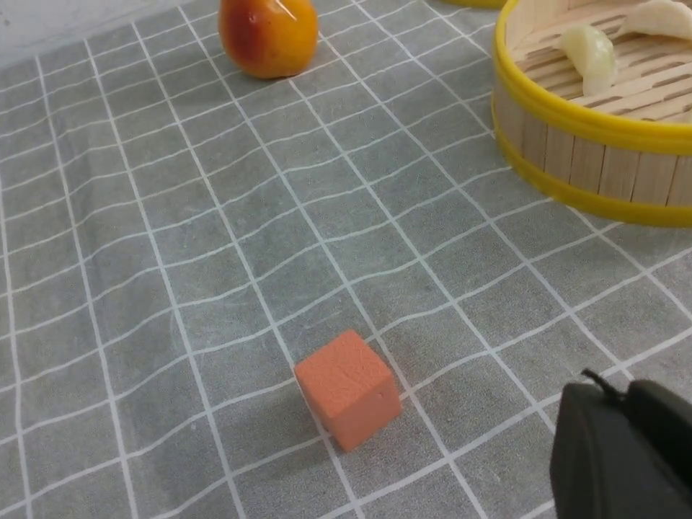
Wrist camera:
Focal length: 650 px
Between the spot at column 540, row 46 and the spot at column 405, row 272, the greater distance from the camera belongs to the spot at column 540, row 46.
Comparing how far the spot at column 10, row 491 and the spot at column 424, row 262 are from the camera, the farther is the spot at column 424, row 262.
The depth gap between the spot at column 360, row 419 and the farther spot at column 500, row 241 is 90 mm.
A straight line from the spot at column 405, row 272 to the spot at column 46, row 154 would be 340 mm long.
From the lens, the spot at column 46, row 154 is about 546 mm away.
Between the spot at column 360, row 419 and the spot at column 540, row 46, the distance is 309 mm.
